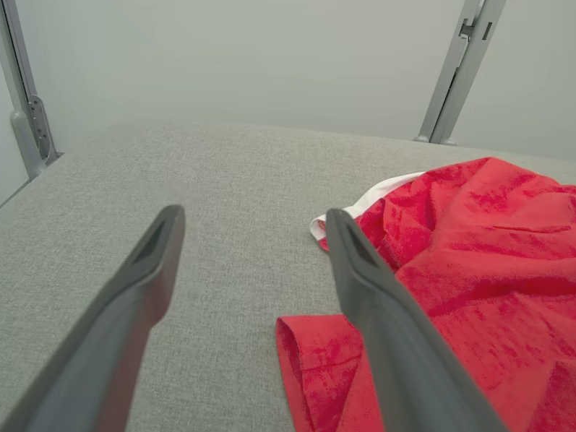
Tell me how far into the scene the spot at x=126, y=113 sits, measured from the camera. 84.1 centimeters.
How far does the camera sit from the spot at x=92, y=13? 70.7 centimeters.
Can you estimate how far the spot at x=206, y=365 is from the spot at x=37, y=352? 10.5 centimeters.
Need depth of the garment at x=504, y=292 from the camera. 22.7 centimeters.
